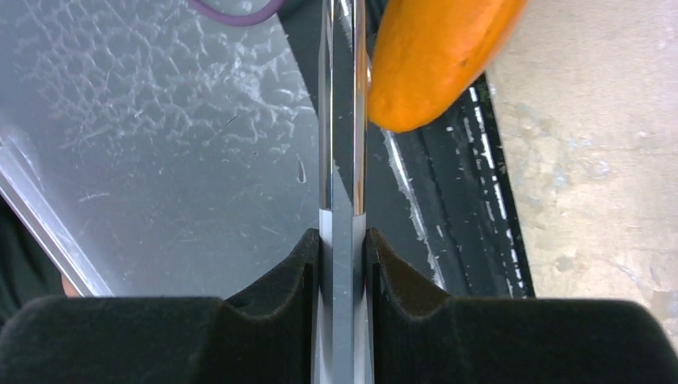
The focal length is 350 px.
Q1. Between point (194,228) and point (507,255), which is nearer the lens? Answer in JSON.
A1. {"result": "point (507,255)"}

Q2. How far do you reckon point (320,257) is from point (574,211)? Answer in inches. Answer in JSON.
A2. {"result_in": 7.9}

Q3. From where this photo was taken, how far away is point (488,226)? Answer in inches. Answer in JSON.
A3. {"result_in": 10.1}

Q4. If you measured from the camera, would point (574,211) or point (320,257) be closer? Answer in JSON.
A4. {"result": "point (320,257)"}

Q5. Along the viewing direction, how far away is point (70,72)? Answer in inches. Answer in JSON.
A5. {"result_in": 12.9}

Q6. Estimate the camera's range to point (265,179). Answer in inches. Answer in JSON.
A6. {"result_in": 11.9}

